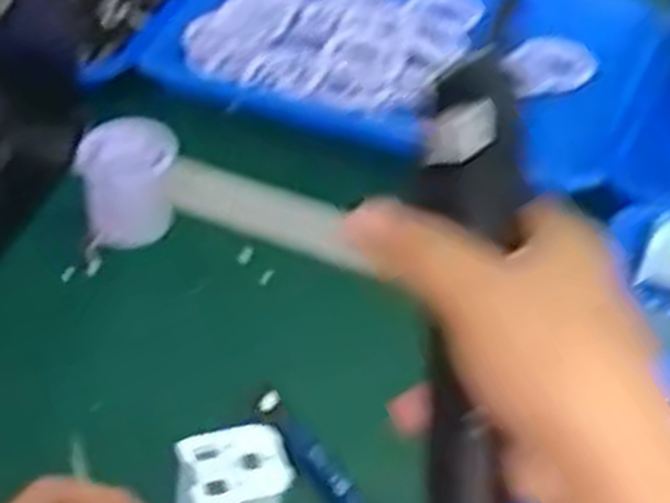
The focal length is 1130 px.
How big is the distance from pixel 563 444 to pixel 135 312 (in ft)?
1.045

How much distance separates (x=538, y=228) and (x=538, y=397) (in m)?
0.067

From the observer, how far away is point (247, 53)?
81.8cm

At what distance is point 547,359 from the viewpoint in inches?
15.41

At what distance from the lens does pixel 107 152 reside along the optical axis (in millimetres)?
649

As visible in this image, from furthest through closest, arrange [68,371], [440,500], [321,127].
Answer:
1. [321,127]
2. [68,371]
3. [440,500]

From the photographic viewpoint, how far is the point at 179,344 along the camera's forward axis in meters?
0.635

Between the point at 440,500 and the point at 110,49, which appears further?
the point at 110,49

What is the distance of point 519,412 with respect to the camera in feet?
1.279

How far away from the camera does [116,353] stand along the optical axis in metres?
0.628

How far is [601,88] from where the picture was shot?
32.41 inches

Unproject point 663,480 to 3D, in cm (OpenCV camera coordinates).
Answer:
(11.1, 7.8, 39.8)

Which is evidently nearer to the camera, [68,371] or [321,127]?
[68,371]

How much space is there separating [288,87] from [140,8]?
0.141m

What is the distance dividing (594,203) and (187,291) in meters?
0.253

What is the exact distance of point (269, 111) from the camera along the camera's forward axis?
0.779 m

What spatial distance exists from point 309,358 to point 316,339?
0.012 metres

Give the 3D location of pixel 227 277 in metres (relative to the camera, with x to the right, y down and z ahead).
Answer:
(-0.063, 0.015, 0.657)

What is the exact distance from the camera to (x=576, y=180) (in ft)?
2.331

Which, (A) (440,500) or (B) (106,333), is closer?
(A) (440,500)

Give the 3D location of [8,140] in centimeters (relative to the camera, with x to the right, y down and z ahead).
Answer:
(-19.1, -6.5, 64.4)

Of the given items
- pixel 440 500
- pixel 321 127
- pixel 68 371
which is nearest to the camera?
pixel 440 500
